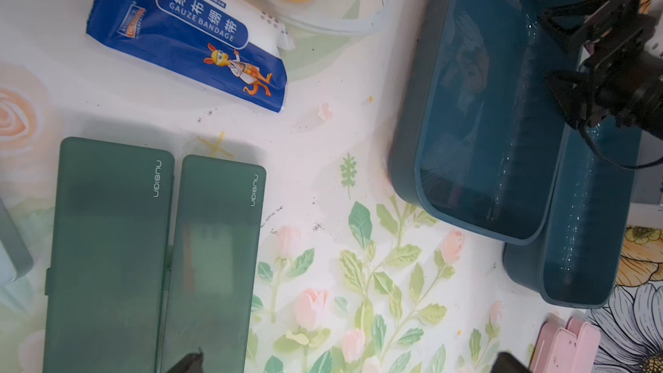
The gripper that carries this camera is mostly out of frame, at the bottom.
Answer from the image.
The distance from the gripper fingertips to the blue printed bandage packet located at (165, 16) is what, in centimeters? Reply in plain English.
The blue printed bandage packet lies roughly 25.7cm from the fingertips.

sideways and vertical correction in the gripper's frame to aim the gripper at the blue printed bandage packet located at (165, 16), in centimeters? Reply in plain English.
The alignment correction needed for the blue printed bandage packet located at (165, 16) in the gripper's frame is 13.7cm left and 10.5cm up.

